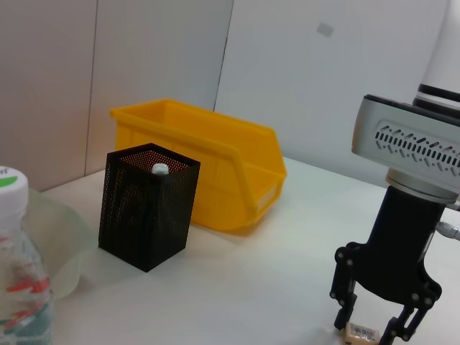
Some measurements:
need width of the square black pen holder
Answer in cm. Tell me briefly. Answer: Something like 9.9 centimeters.
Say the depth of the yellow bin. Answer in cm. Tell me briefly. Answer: The camera is 52.7 centimeters from the yellow bin.
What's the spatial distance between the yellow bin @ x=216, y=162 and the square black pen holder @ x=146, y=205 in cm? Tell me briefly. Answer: I get 12.3 centimeters.
